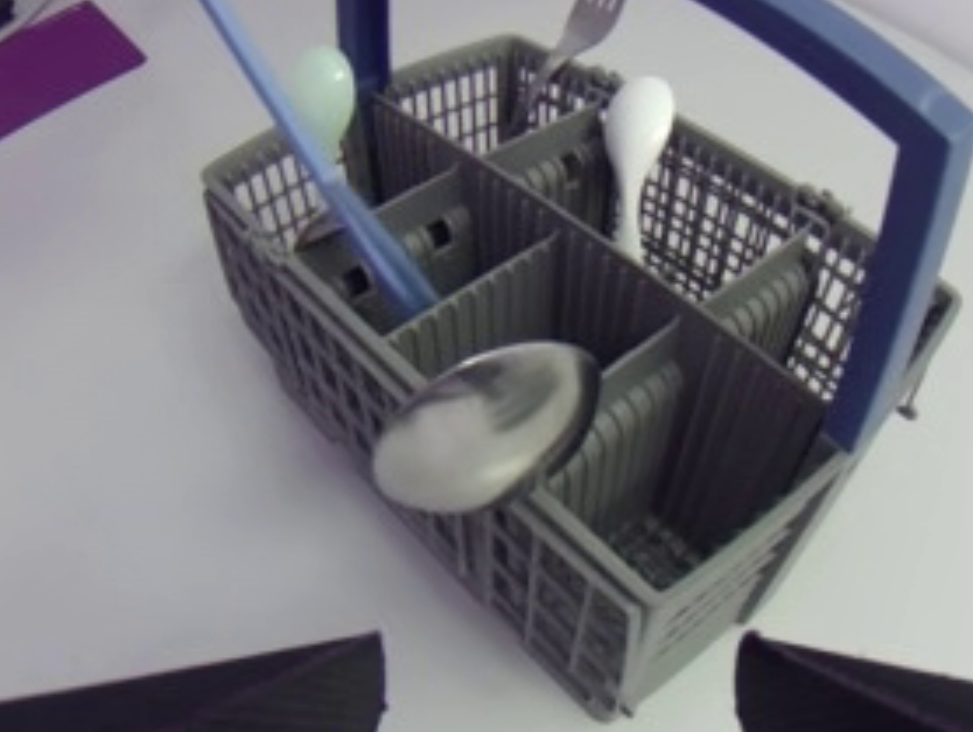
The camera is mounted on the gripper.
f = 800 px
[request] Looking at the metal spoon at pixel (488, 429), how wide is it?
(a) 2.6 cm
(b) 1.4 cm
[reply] (a) 2.6 cm
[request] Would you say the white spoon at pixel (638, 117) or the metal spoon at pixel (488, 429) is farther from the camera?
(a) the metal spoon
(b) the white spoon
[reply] (b) the white spoon
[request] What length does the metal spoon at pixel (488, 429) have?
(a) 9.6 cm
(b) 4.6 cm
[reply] (b) 4.6 cm
